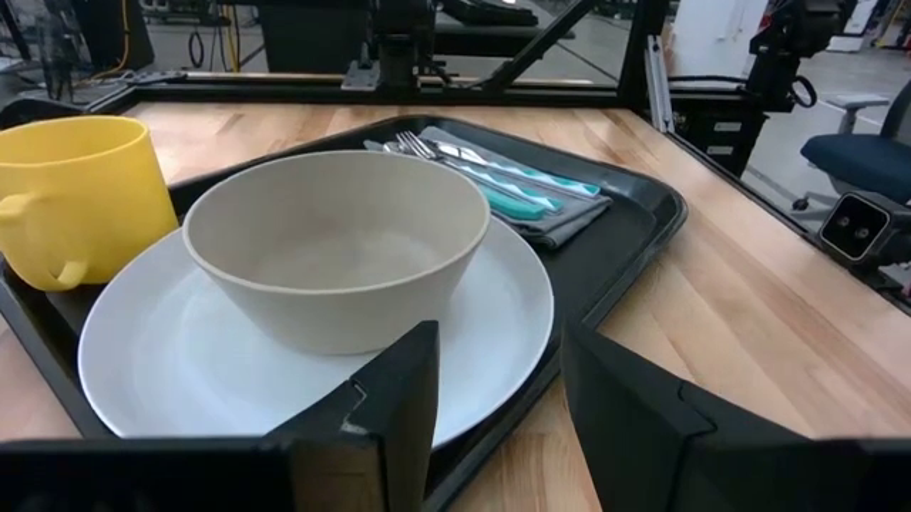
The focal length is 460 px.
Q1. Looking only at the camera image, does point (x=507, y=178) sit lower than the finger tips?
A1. No.

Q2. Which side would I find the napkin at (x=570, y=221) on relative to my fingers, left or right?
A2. Right.

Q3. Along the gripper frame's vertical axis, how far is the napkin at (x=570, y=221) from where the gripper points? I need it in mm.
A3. Down 46 millimetres.

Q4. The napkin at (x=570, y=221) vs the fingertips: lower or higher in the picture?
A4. Higher.

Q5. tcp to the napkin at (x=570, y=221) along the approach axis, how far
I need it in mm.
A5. Approximately 280 millimetres.

